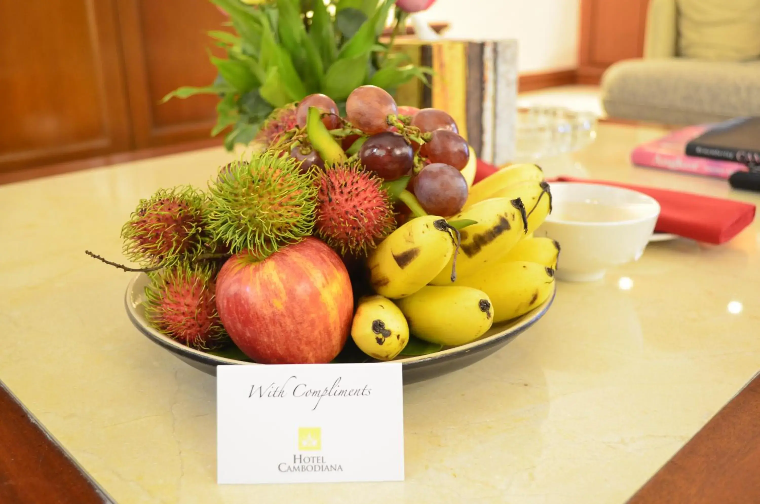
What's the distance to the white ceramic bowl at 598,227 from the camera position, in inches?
28.9 in
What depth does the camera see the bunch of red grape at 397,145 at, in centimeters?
60.0 cm
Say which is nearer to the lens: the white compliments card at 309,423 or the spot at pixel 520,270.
The white compliments card at 309,423
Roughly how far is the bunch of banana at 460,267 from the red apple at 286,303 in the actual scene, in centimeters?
11.6 cm
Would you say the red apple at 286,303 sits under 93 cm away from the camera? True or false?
True
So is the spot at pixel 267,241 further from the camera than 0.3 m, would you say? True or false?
True
